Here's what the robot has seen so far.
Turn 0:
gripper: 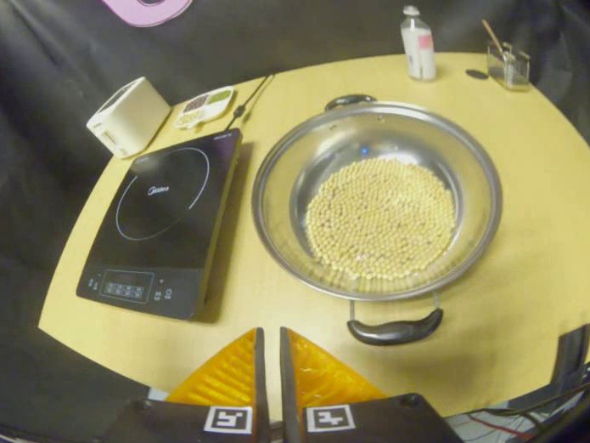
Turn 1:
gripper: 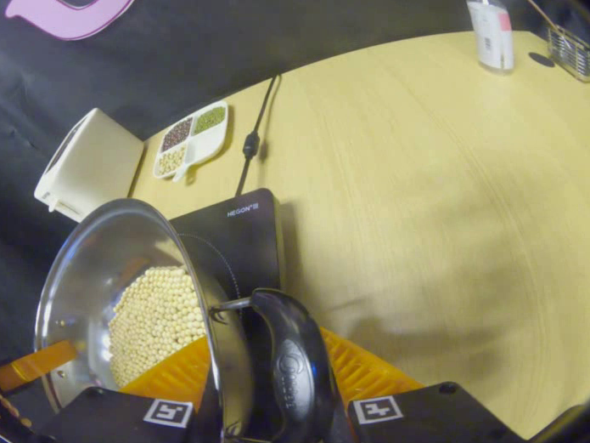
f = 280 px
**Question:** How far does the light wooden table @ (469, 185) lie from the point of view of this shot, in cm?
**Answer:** about 23.2 cm

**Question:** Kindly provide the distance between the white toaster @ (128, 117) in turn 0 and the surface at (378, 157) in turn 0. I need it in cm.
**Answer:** about 59.9 cm

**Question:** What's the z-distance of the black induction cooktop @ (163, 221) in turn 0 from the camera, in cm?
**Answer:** about 34.7 cm

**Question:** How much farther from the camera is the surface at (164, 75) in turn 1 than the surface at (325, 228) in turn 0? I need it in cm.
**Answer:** 7.8 cm

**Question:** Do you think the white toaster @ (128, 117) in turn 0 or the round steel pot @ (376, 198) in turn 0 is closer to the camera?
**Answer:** the round steel pot

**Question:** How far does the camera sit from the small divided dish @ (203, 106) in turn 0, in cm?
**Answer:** about 63.2 cm

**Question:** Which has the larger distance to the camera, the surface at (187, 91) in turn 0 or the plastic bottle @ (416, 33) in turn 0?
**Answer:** the surface at (187, 91) in turn 0

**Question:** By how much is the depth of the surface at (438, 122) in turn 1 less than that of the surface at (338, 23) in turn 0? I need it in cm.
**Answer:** 19.3 cm

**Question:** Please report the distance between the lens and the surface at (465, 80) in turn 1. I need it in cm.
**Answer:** about 28.8 cm

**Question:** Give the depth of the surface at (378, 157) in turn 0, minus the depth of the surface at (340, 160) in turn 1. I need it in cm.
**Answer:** 4.6 cm

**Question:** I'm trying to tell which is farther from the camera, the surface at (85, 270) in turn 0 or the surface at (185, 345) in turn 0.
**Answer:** the surface at (85, 270) in turn 0

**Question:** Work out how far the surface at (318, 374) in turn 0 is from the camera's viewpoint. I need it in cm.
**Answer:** about 9.6 cm

